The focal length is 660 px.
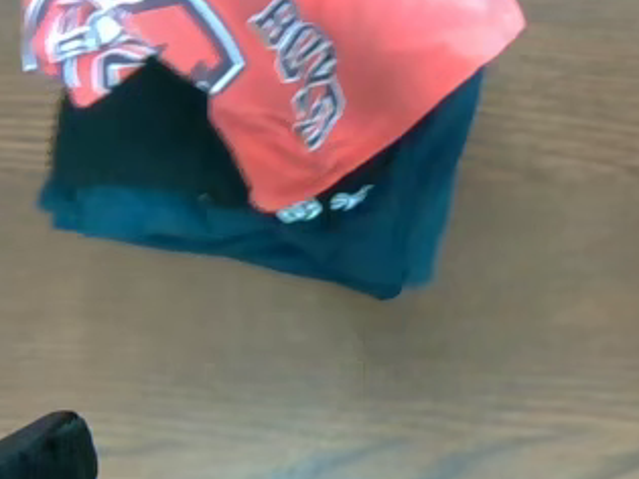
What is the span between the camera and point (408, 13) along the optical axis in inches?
15.80

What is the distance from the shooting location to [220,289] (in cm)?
46.5

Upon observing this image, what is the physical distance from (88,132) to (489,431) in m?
0.315

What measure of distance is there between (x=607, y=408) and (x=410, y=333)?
14.3 centimetres

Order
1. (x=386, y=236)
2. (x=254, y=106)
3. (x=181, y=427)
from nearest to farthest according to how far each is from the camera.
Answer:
(x=254, y=106) → (x=386, y=236) → (x=181, y=427)

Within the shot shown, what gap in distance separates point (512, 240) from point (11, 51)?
15.77 inches

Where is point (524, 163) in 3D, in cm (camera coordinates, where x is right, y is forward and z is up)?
(15.5, 48.1, 5.7)

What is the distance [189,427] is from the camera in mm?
442

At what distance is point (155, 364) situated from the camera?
0.453 metres

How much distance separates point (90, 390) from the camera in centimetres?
45.1

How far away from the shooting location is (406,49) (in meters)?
0.399

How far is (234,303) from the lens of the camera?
462 mm

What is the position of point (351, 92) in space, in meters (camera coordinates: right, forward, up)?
(0.020, 0.382, 0.086)

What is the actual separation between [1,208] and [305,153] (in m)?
0.241

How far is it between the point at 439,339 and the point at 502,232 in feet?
0.299

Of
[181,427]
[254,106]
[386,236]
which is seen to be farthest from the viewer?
[181,427]

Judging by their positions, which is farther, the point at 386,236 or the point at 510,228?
the point at 510,228

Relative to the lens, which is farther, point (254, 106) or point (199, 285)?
point (199, 285)

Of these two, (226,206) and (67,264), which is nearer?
(226,206)

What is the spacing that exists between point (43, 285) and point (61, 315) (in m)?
0.025

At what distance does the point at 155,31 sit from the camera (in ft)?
1.115

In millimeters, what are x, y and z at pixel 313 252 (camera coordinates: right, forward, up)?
(-2, 418, -8)

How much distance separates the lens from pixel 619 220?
0.466m
